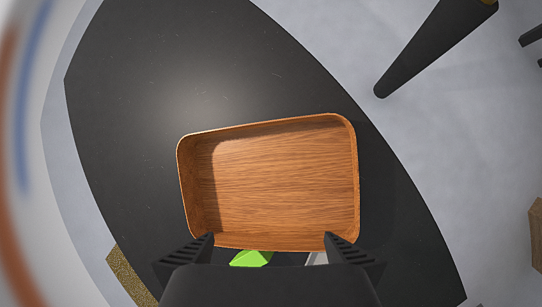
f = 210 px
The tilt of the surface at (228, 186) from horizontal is 0°.
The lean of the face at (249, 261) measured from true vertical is 90°.
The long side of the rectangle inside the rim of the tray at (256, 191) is 9 inches.
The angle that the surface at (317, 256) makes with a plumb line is 90°.
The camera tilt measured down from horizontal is 73°.
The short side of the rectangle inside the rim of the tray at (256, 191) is 6 inches.
